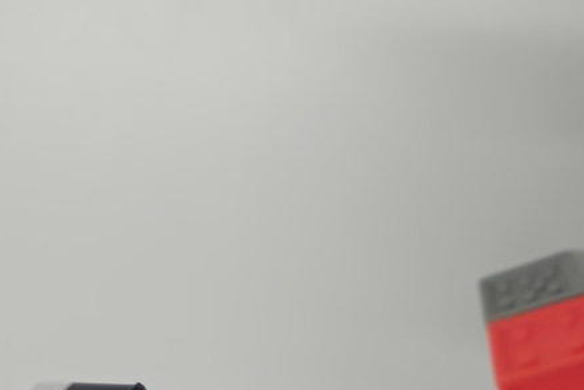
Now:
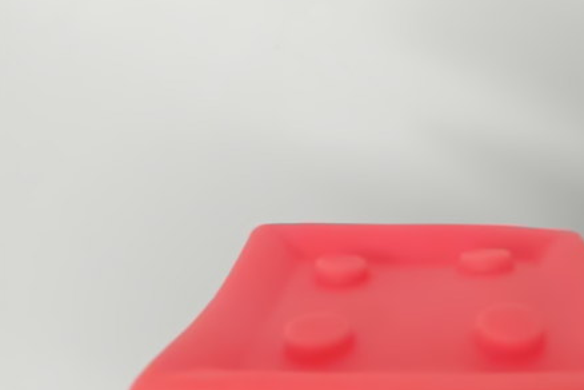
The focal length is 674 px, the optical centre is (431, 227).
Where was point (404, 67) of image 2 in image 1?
[346, 187]
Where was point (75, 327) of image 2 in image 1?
out of view
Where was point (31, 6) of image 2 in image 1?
[107, 228]
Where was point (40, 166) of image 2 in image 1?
[145, 322]
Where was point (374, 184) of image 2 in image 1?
[355, 266]
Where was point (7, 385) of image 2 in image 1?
out of view
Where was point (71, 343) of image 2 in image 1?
out of view
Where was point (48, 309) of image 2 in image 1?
out of view
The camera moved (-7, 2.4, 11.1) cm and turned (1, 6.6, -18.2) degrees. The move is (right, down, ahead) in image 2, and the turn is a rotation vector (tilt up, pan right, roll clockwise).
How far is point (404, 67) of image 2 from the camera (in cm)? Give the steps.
In image 1: (346, 187)
Lens distortion: small
Corrected for the turn = (346, 187) rotated by (-1, -6.6, 18.2) degrees = (282, 161)
Shift in x = 282 - 404 = -122 px
Pixels from centre = 282 - 431 = -149 px
Depth = (focal length * move right - pixels from centre * move ahead) / shift = (674 * (-7) - (-149) * 11.1) / (-122) = (-4718 - (-1653.9)) / (-122) = -3064.1 / (-122) = 25.1 cm
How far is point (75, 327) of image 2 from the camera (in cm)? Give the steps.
In image 1: out of view, so can't triangulate
Depth ~ 28.0 cm
